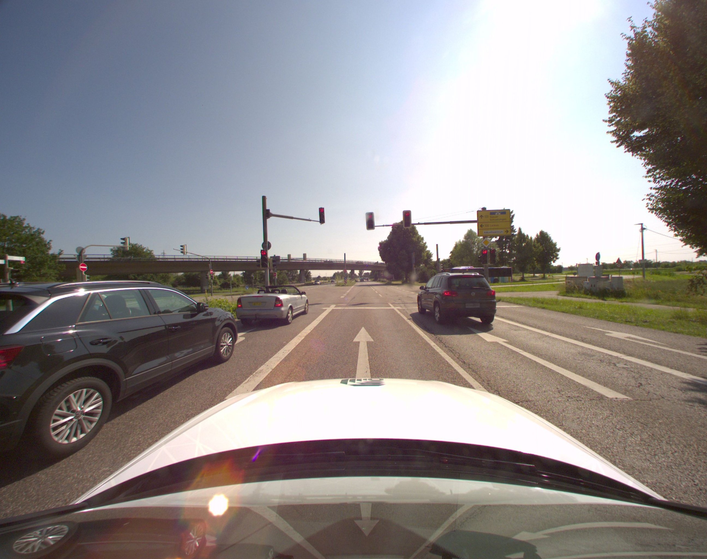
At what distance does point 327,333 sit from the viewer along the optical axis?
7.24 meters

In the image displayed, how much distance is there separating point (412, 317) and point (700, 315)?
28.5 feet

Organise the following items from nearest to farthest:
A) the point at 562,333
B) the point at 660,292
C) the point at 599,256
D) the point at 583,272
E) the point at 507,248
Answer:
1. the point at 562,333
2. the point at 660,292
3. the point at 599,256
4. the point at 583,272
5. the point at 507,248

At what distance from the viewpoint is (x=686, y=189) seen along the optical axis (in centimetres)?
748

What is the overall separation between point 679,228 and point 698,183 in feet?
4.44

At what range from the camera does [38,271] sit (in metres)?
35.7

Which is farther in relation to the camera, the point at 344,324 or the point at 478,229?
the point at 478,229

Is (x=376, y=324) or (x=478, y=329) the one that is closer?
(x=478, y=329)

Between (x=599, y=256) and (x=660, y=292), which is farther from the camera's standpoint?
(x=599, y=256)

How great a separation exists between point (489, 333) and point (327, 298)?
14483mm

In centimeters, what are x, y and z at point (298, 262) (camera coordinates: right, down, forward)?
(-1680, -412, 7466)

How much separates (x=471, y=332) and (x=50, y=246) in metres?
55.4

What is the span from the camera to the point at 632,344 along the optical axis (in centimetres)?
576

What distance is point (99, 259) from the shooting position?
147 ft

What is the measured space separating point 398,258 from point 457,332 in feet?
178

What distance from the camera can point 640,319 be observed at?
28.0 feet

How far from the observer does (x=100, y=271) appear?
46.5m

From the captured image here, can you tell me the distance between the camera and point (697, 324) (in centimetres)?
752

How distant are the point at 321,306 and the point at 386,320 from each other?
6158 millimetres

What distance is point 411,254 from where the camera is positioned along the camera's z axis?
197ft

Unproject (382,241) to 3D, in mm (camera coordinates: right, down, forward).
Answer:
(5674, -8538, 62704)

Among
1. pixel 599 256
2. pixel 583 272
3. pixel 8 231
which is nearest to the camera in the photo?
pixel 599 256

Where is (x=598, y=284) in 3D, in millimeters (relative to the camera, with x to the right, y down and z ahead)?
(16212, 409, 17896)
